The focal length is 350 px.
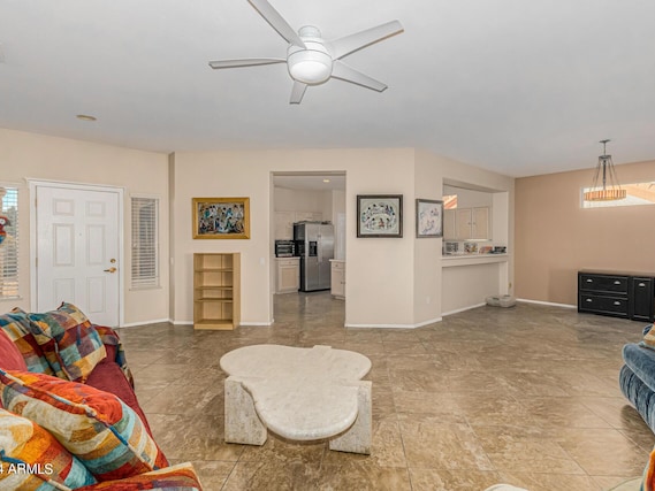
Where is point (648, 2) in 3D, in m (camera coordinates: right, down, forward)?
(1.85, -1.40, 1.96)

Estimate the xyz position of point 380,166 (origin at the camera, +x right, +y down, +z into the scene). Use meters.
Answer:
(0.79, -1.18, 5.21)

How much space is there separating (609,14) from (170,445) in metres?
3.79

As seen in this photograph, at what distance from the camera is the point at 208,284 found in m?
5.52

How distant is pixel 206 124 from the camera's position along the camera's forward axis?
4.24 m

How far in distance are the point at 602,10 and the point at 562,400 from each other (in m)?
2.79

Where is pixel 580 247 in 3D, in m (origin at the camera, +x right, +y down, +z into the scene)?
(4.79, 0.04, 6.51)

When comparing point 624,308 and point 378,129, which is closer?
point 378,129

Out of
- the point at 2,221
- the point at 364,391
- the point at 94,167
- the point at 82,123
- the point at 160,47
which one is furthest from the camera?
the point at 94,167

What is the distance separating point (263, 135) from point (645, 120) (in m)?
4.45

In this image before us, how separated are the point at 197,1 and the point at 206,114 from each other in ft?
6.26

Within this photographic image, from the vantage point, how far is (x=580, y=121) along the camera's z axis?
153 inches

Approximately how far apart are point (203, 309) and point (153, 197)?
1910mm

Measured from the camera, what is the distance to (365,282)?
5259mm

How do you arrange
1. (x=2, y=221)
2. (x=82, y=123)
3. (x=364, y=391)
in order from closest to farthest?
(x=364, y=391) → (x=2, y=221) → (x=82, y=123)

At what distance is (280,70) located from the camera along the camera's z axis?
114 inches

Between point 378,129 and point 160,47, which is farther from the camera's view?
point 378,129

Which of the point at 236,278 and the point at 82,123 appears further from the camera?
the point at 236,278

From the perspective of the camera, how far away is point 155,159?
5619mm

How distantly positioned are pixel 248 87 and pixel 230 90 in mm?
180

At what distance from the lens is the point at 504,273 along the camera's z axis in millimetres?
7402

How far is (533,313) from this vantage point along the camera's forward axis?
6.20 meters

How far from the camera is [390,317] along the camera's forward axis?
523 cm
